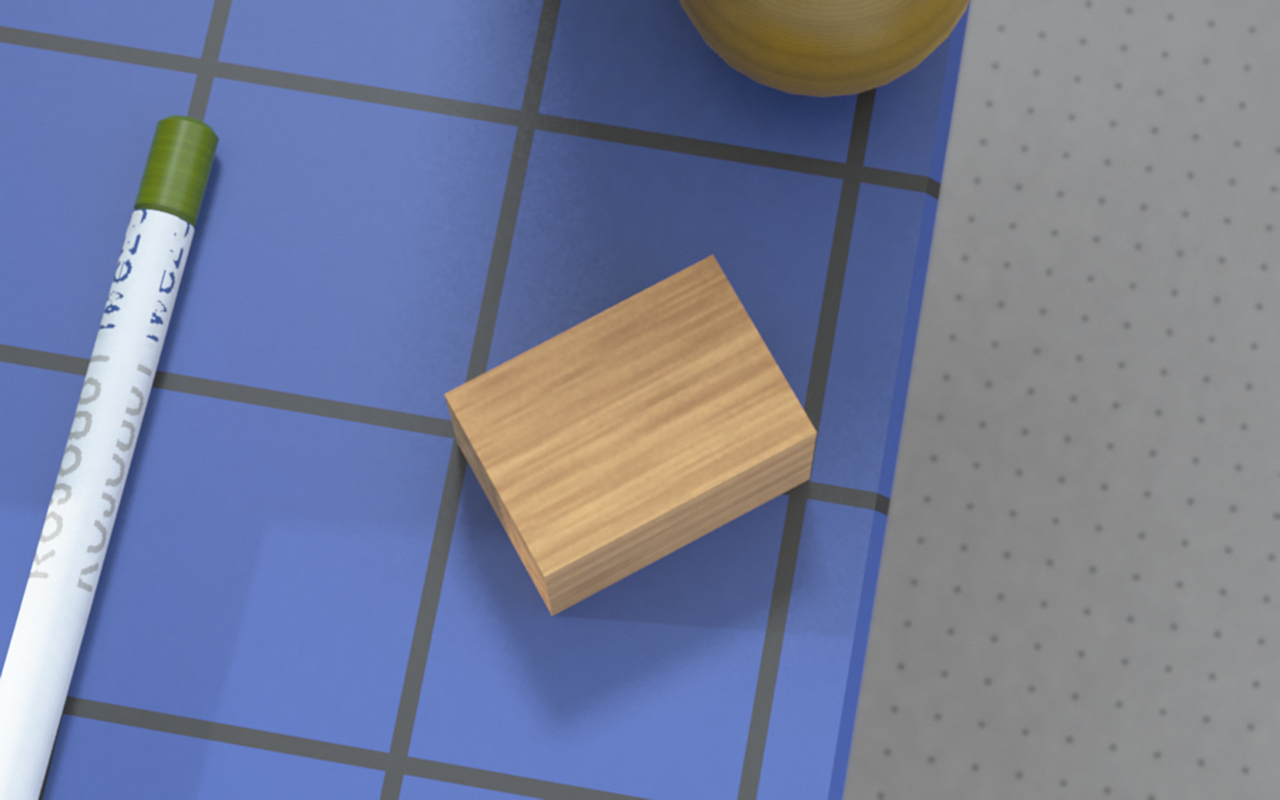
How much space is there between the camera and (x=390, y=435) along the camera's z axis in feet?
1.316

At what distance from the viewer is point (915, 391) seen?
4.416ft

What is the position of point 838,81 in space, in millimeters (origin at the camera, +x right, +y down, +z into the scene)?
(26, -43, 391)

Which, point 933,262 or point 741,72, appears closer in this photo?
point 741,72

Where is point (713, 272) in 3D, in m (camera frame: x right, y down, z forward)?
(0.010, -0.017, 0.382)

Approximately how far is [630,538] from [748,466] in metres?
0.018

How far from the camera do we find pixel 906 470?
4.381ft

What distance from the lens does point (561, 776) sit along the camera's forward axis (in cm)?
38.7

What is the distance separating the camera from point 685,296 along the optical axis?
1.252 feet

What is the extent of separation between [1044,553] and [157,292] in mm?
961

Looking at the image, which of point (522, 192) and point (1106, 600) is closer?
point (522, 192)

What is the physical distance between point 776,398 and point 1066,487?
3.188 feet

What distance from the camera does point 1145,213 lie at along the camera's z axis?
4.491 ft

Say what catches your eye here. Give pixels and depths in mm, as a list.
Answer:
- block [632, 434]: 376 mm

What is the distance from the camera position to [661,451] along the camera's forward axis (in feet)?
1.232

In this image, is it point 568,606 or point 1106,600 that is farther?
point 1106,600

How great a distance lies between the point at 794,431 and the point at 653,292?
0.086 ft

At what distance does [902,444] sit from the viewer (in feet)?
4.393
